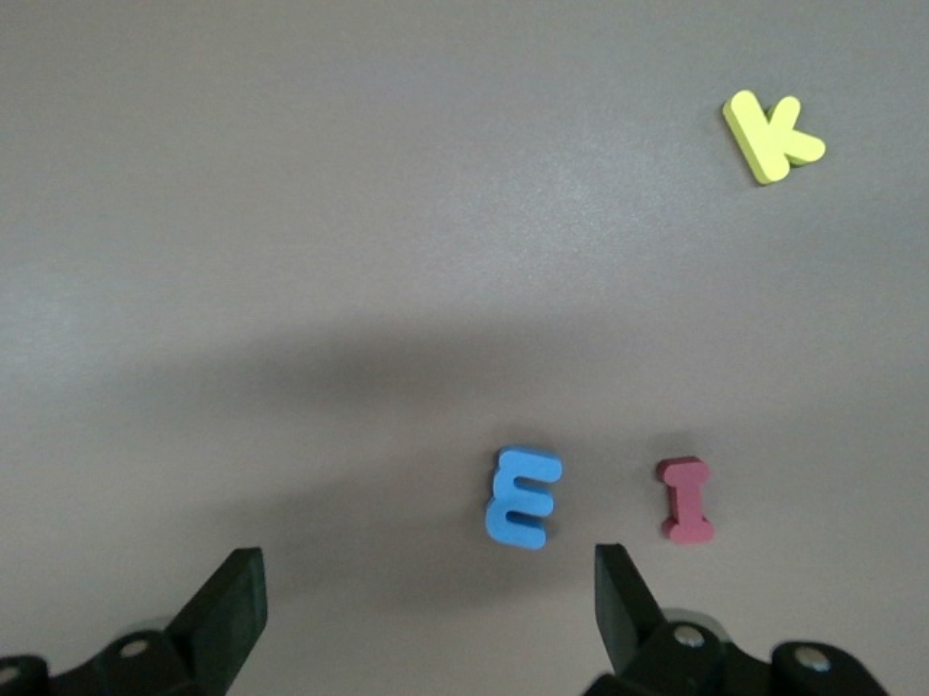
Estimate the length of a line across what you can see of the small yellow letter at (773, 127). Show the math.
Actual span ≈ 2.1 cm
Endpoints: (740, 146), (797, 115)
Apparent span = √((797 − 740)² + (146 − 115)²) = 65 px
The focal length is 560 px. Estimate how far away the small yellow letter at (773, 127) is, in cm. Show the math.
Depth = focal length × actual span / apparent span = 560 × 2.1 / 65 = 18.1 cm
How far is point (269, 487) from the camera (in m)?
0.221
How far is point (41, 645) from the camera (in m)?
0.233
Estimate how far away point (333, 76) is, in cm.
20.2
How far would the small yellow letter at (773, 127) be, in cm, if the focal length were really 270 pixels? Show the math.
Depth = focal length × actual span / apparent span = 270 × 2.1 / 65 = 8.7 cm
